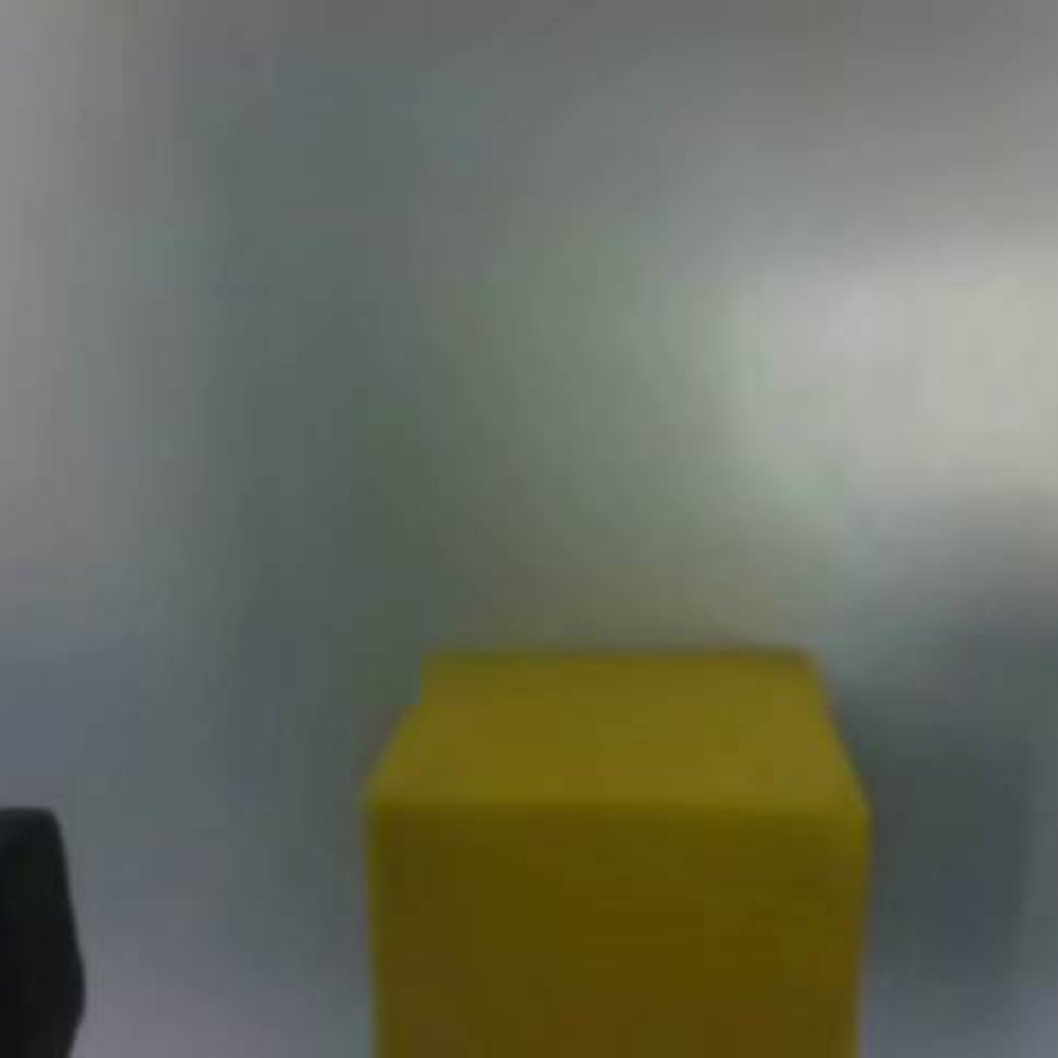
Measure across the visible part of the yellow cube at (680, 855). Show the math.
Real size: about 4.3 cm
Endpoints: (369, 855), (867, 855)
Size in the image = 867 - 369 = 498 px
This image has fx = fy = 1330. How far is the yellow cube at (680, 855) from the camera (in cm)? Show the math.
Distance from the camera = focal length * real size / size in the image = 1330 * 4.3 / 498 = 11.5 cm
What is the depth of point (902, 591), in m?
0.141
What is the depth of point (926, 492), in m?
0.139
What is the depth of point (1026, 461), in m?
0.138
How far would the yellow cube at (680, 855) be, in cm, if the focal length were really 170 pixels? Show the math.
Distance from the camera = focal length * real size / size in the image = 170 * 4.3 / 498 = 1.5 cm
